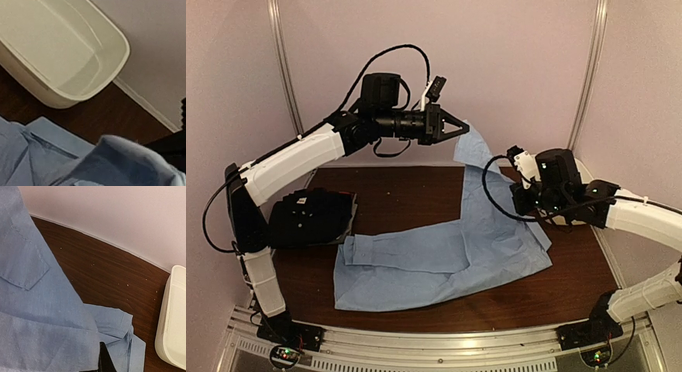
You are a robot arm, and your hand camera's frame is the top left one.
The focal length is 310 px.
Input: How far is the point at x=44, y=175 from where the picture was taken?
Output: 48.8 cm
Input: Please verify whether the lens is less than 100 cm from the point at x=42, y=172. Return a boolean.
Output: true
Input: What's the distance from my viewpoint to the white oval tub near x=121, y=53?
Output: 67.8 cm
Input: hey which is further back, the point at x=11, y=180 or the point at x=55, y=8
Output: the point at x=55, y=8
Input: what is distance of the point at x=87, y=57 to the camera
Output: 71.5 cm
